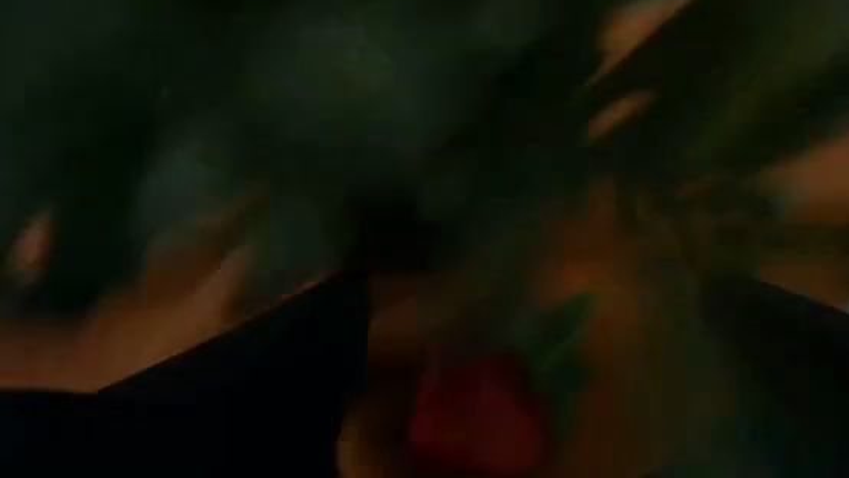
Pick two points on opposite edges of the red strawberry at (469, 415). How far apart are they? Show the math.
True size: about 3.0 cm
Edge pixels: (414, 415), (543, 415)
Size in the image = 543 - 414 = 129 px
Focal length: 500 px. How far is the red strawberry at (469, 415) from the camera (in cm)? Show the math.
Distance = focal length * true size / size in the image = 500 * 3.0 / 129 = 11.6 cm
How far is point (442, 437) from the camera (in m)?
0.111
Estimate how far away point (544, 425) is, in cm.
11.4
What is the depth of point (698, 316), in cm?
13.2
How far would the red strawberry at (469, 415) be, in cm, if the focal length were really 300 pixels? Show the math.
Distance = focal length * true size / size in the image = 300 * 3.0 / 129 = 7.0 cm
